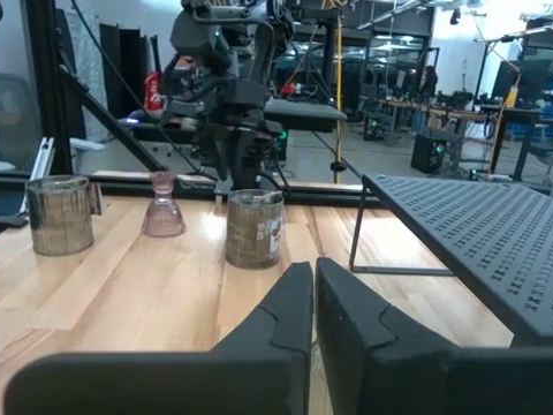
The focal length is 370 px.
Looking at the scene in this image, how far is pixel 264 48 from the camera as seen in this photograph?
572mm

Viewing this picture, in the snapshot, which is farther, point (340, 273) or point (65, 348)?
point (65, 348)

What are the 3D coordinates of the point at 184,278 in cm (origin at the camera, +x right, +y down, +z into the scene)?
(-11.3, 8.8, 46.4)

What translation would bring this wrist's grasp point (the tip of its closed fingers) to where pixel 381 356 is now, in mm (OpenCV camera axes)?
(4, 4, -52)

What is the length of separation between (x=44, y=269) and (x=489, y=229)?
1.611ft

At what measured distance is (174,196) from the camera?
2.428ft

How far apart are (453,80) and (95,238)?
4.48 m

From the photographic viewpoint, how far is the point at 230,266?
49.7 cm

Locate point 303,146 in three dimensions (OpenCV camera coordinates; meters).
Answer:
(0.264, -0.587, 3.635)

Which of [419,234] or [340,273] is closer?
[340,273]

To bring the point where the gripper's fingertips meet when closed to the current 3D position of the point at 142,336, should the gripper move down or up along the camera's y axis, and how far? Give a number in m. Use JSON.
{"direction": "down", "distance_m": 0.104}

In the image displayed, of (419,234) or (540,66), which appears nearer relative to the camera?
(419,234)

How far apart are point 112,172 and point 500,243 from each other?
2.394 ft

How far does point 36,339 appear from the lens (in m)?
0.34

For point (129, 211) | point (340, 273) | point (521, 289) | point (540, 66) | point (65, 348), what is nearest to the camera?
point (340, 273)

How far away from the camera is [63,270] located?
0.46 meters

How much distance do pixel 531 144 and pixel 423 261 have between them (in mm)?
3532

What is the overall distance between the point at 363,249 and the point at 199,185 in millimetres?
358

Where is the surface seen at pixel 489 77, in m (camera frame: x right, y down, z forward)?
(2.281, -1.390, 3.955)

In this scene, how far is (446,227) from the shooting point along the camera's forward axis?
31.3 cm

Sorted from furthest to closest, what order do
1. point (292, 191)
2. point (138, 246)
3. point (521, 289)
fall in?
1. point (292, 191)
2. point (138, 246)
3. point (521, 289)

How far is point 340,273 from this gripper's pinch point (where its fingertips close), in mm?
17

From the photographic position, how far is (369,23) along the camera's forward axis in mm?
4108

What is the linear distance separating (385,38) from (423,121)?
1.07 meters

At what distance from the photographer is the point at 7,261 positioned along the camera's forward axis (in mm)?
470

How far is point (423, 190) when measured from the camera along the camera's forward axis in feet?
1.35

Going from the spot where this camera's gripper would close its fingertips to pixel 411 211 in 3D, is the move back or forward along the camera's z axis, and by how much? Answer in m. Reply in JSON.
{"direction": "forward", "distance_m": 0.235}
